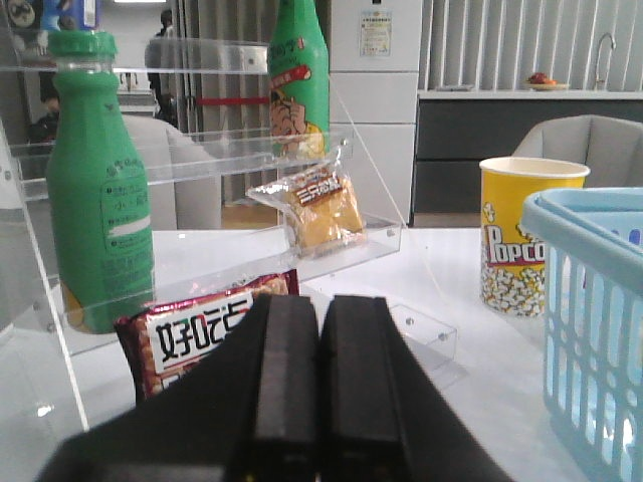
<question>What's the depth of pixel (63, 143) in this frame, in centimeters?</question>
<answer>32.8 cm</answer>
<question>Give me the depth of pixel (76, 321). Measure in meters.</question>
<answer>0.332 m</answer>
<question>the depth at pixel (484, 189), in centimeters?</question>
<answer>59.3 cm</answer>
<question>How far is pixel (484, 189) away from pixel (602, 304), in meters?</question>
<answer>0.286 m</answer>
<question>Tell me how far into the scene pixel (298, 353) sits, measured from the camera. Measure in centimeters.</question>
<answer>9.2 cm</answer>
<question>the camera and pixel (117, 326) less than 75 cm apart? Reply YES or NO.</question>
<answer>YES</answer>
